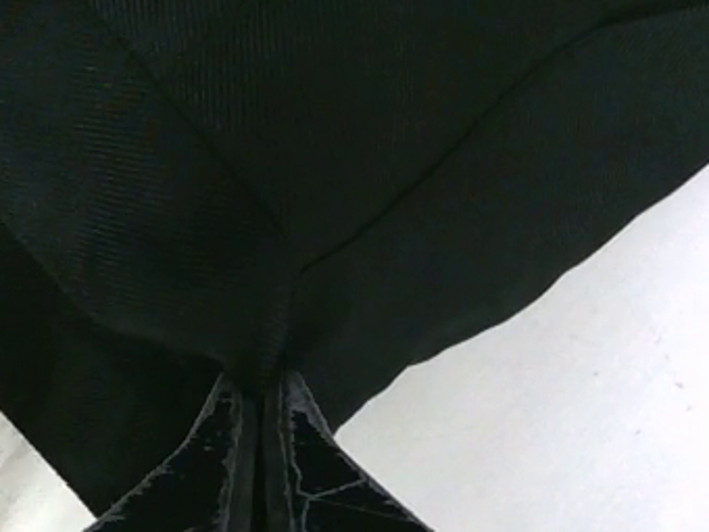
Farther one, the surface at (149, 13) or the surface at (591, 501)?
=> the surface at (591, 501)
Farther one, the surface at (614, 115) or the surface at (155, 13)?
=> the surface at (614, 115)
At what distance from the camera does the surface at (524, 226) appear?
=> roughly 21.1cm
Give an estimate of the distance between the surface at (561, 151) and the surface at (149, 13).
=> roughly 9.6cm
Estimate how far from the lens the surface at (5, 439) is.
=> roughly 19.5cm
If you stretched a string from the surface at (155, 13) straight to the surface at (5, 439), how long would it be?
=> roughly 9.9cm
